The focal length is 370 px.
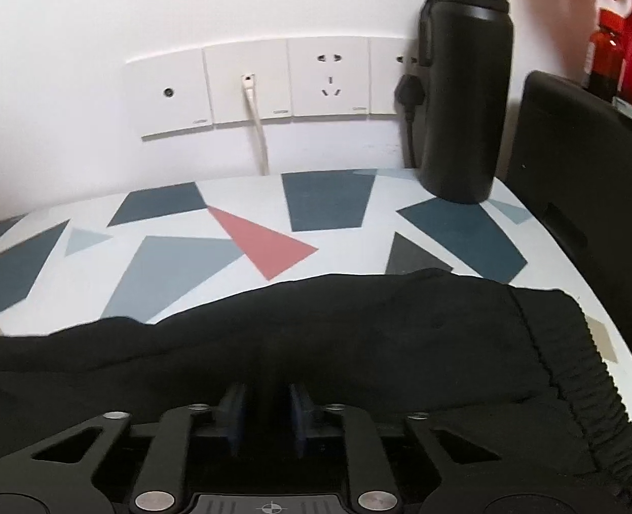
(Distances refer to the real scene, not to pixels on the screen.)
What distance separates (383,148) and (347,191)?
88mm

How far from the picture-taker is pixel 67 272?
0.295 m

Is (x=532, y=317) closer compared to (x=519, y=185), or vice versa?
(x=532, y=317)

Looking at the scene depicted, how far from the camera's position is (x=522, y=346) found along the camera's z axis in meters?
0.164

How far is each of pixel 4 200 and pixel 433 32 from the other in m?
0.545

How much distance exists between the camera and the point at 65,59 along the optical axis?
1.001 ft

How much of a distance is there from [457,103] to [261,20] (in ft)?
0.671

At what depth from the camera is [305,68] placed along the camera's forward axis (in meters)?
0.360

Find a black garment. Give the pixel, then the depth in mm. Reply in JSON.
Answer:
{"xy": [386, 331], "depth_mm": 166}

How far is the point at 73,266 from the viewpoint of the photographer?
301mm

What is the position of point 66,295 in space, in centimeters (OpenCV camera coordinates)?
(-20.9, 2.8, 27.0)

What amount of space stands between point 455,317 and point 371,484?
12.8cm

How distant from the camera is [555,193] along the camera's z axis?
1.115ft

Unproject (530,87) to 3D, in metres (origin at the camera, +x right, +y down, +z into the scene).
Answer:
(0.243, -0.193, 0.343)

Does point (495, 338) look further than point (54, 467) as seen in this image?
Yes

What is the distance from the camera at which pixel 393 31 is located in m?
0.347

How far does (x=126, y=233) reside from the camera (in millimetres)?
339

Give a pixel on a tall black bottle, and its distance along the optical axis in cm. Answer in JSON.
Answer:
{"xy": [461, 88], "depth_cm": 30.8}

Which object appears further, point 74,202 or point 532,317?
point 74,202
